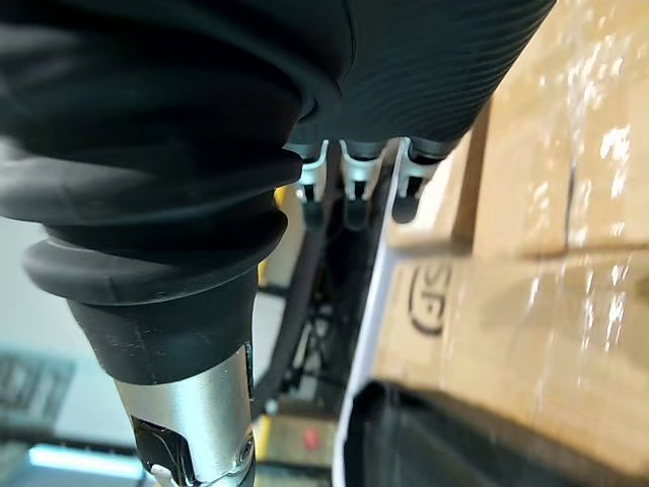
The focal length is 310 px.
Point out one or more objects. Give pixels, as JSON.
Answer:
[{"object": "housing", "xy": [456, 446]}]

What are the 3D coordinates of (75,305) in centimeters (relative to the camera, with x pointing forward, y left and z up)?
(6.6, 5.3, -1.1)

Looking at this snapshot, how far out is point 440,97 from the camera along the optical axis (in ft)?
0.289

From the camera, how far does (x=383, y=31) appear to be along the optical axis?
0.060 m

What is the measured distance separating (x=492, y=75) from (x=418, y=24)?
0.121ft

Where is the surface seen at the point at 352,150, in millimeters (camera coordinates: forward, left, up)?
(145, -16, 51)

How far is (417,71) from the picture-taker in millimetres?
74

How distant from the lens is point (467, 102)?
0.307 feet

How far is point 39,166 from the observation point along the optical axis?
4.7cm

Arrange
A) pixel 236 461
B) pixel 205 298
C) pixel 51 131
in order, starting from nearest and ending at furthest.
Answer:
pixel 51 131, pixel 205 298, pixel 236 461

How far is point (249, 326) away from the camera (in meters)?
0.085

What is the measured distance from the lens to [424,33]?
0.063m

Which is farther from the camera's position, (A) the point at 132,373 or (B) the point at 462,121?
(B) the point at 462,121

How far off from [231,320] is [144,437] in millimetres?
41

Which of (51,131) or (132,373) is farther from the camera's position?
(132,373)

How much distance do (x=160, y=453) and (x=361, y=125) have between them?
112 mm

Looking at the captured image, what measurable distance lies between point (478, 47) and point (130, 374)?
114mm

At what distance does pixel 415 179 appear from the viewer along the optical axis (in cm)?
15.9
